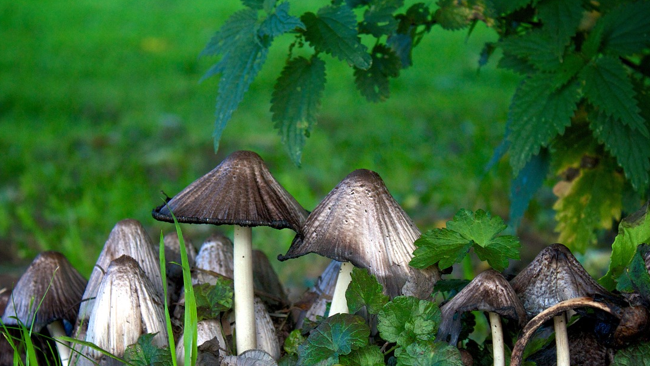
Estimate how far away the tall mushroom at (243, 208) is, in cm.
76.6
